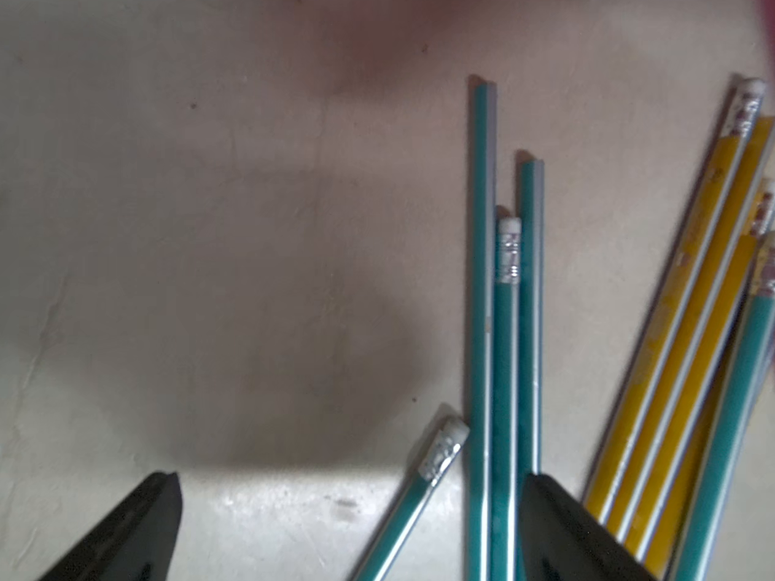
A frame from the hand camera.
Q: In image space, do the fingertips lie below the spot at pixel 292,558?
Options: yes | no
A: no
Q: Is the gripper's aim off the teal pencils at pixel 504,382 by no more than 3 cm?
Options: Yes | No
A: No
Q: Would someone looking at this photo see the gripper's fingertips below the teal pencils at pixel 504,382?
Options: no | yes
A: yes
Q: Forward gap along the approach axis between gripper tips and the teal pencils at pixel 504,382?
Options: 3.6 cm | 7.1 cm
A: 3.6 cm
